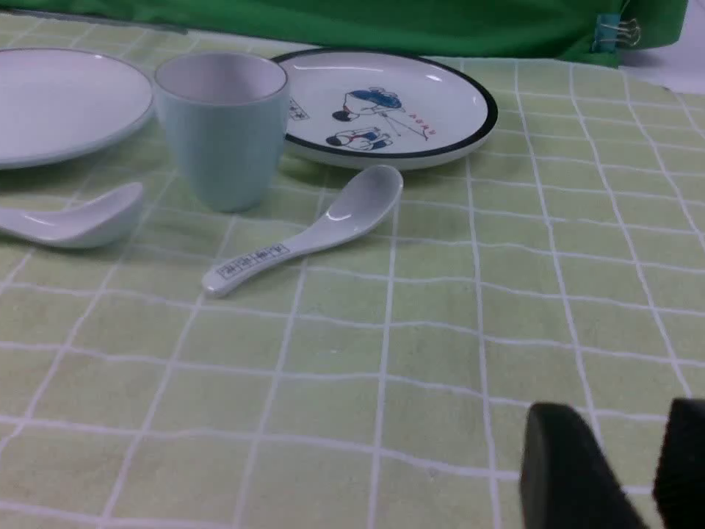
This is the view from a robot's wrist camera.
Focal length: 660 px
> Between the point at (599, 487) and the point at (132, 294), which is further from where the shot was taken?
The point at (132, 294) is further away.
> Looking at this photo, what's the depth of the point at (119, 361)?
It's roughly 313 mm from the lens.
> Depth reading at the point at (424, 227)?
418 mm.
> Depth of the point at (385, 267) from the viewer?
383 mm or so.
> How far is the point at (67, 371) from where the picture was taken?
It's roughly 306 mm from the lens.
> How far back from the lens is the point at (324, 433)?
Roughly 285 mm.
